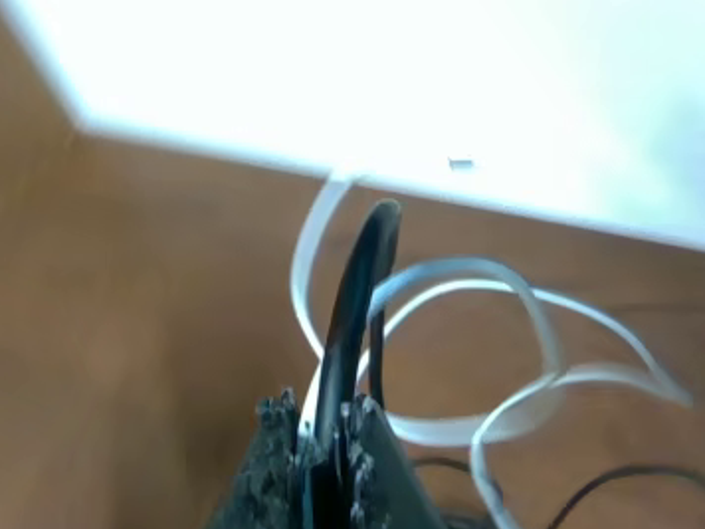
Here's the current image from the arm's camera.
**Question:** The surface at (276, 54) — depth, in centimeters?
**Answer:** 68 centimeters

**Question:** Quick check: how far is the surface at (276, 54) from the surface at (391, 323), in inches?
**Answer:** 12 inches

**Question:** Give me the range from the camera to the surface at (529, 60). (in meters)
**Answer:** 0.55 meters

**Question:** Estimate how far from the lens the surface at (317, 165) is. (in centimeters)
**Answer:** 80 centimeters

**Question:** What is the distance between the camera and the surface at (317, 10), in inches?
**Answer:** 24 inches

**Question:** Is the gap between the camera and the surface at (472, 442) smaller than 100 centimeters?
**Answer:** Yes

